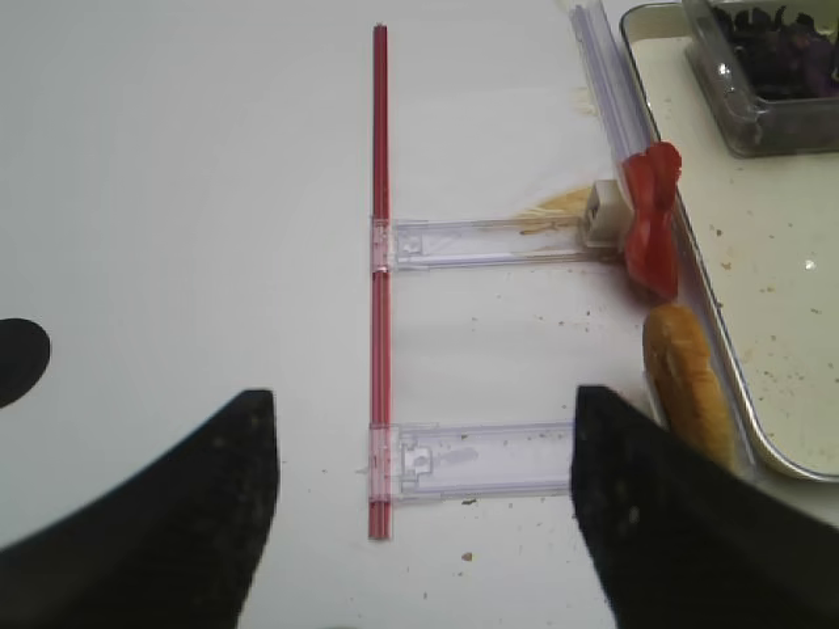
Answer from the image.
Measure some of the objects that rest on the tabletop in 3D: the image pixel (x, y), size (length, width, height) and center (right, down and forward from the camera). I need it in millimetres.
1. clear plastic rail: [595, 235], [151, 36, 45], [45, -56, 384] mm

